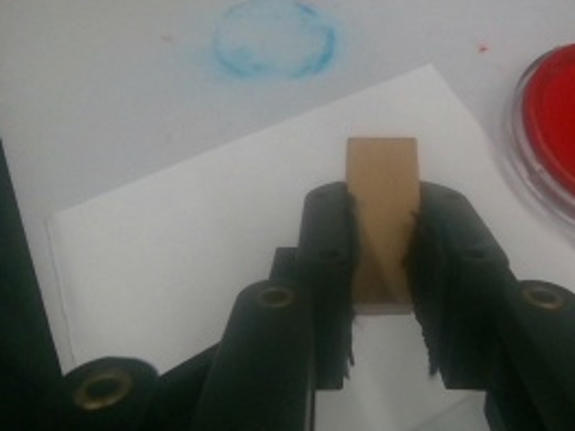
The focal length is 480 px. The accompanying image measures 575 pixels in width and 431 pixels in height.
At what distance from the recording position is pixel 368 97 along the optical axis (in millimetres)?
179

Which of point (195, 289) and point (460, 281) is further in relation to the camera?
point (195, 289)

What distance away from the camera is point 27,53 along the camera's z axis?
0.20 m

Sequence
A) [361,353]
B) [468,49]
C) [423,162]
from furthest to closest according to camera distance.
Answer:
[468,49]
[423,162]
[361,353]

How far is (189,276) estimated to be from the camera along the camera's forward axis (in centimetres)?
15.4

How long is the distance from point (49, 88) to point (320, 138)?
10.4 centimetres

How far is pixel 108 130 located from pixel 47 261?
51 millimetres

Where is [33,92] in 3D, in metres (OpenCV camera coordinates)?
(-0.094, -0.046, 0.188)

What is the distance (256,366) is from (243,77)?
14.5 centimetres

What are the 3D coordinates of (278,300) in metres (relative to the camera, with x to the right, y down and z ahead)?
(-0.001, 0.013, 0.075)

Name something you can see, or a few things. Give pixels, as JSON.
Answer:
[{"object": "blue ring stain", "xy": [276, 38]}]

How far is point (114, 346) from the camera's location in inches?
5.79

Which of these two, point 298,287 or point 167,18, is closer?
point 298,287

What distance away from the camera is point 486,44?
188 mm

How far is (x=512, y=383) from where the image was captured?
0.209 ft

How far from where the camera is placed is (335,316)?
7.9cm

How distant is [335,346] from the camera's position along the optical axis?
8.0cm

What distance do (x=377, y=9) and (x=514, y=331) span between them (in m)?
0.17
